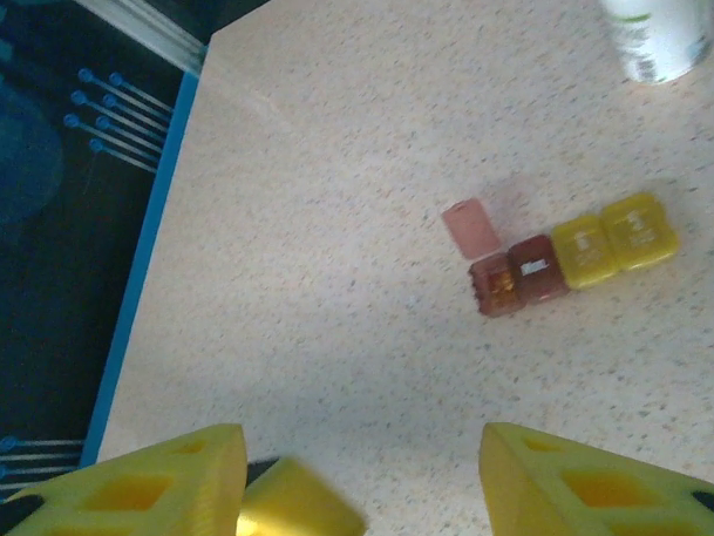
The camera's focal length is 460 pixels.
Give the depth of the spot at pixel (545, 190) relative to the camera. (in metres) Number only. 0.317
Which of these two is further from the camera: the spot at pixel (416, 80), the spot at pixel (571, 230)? spot at pixel (416, 80)
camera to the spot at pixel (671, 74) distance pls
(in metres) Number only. 0.278
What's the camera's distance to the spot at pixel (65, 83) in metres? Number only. 0.649
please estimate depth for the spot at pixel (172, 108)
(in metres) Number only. 0.776
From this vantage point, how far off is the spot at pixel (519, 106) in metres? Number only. 0.348
